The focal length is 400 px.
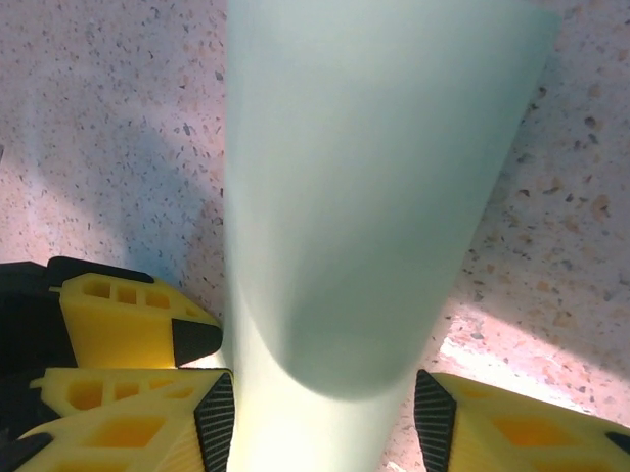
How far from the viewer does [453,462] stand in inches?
2.68

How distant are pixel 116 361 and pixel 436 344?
0.124m

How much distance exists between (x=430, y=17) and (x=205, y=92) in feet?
0.303

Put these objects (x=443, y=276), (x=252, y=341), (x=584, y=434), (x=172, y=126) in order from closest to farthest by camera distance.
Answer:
(x=584, y=434)
(x=443, y=276)
(x=252, y=341)
(x=172, y=126)

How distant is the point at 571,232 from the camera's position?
0.096 metres

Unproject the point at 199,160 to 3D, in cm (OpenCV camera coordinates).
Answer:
(-4.6, -3.0, 16.0)

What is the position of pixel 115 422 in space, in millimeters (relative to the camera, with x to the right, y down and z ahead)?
(-35, 32, 69)

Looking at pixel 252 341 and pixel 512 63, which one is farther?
pixel 252 341

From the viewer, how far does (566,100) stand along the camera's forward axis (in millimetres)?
92

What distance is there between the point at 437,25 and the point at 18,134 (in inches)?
9.91

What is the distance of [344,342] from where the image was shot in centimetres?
11.5

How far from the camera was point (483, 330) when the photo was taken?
113mm

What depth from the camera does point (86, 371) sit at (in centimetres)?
12.2

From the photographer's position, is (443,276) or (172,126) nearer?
(443,276)

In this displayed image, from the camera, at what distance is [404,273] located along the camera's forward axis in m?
0.108

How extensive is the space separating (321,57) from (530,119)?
53 millimetres

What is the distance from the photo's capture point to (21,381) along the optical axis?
11.2 cm
